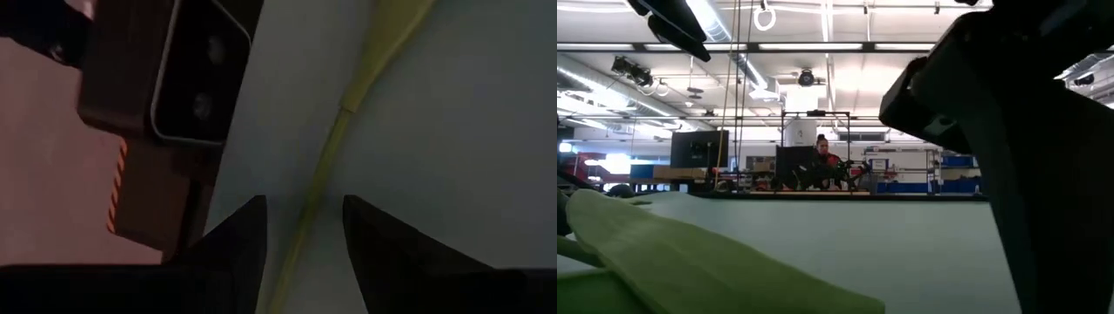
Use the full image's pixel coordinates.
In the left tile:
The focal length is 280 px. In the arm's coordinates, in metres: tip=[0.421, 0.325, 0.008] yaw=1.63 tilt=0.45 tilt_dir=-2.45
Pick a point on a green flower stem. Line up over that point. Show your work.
Green flower stem: pixel (324, 166)
Spot straight below the gripper: (308, 205)
Error right in the picture ≈ 0.006 m
Error up in the picture ≈ 0.015 m
Picture right, in the arm's axes = (cos(yaw), sin(yaw)) = (cos(1.63), sin(1.63)) = (-0.059, 0.998)
Picture up, in the arm's axes = (-sin(yaw), cos(yaw)) = (-0.998, -0.059)
Move = error right * picture right + error up * picture up = 0.006 * (-0.059, 0.998) + 0.015 * (-0.998, -0.059) = (-0.015, 0.005) m
New position = tip + move = (0.421, 0.325) + (-0.015, 0.005) = (0.406, 0.330) m
Distance to move = sqrt((-0.015)^2 + 0.005^2) = 0.016 m
Lined up to begin with (within 0.02 m)? 0.016 < 0.02, so yes
